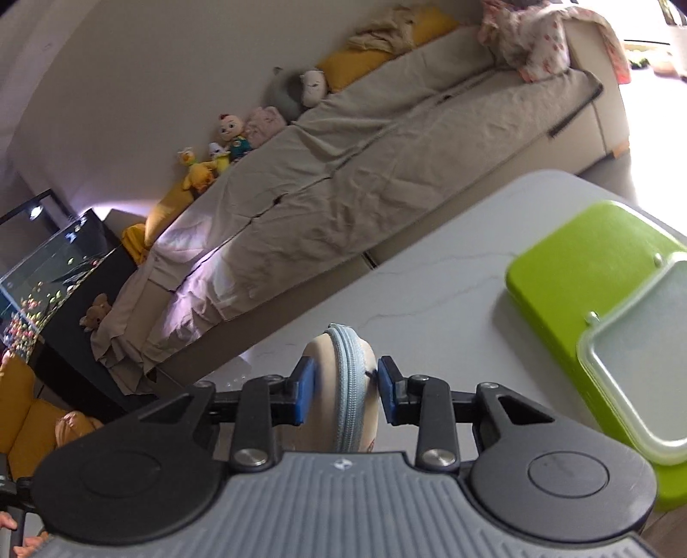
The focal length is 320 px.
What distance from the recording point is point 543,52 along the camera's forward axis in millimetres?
697

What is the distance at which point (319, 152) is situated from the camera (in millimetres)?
1402

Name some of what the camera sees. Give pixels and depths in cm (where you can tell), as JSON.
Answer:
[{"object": "lime green tray", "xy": [571, 283], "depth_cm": 30.0}, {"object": "clear lid", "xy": [640, 356]}, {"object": "beige cover", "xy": [344, 180], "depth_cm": 108.2}, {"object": "round beige pouch", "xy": [344, 386], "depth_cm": 12.1}]

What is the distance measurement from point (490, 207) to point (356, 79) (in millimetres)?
1132

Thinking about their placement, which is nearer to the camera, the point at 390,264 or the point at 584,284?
the point at 584,284

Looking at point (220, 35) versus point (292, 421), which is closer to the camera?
point (292, 421)

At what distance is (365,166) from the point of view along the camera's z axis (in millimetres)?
1036

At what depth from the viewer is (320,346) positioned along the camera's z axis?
0.440 feet

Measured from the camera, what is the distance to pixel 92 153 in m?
1.412

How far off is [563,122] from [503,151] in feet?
0.961

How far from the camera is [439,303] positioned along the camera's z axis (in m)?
0.455

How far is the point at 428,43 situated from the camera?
1.160m

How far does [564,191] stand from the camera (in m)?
0.437

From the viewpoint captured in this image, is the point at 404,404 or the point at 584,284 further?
the point at 584,284

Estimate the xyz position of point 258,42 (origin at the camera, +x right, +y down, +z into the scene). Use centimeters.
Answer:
(-45.7, -129.9, 125.7)

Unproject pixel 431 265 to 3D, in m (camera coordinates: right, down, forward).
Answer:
(0.147, -0.043, 0.531)

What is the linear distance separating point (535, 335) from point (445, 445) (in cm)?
32.4

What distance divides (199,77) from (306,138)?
0.762 meters
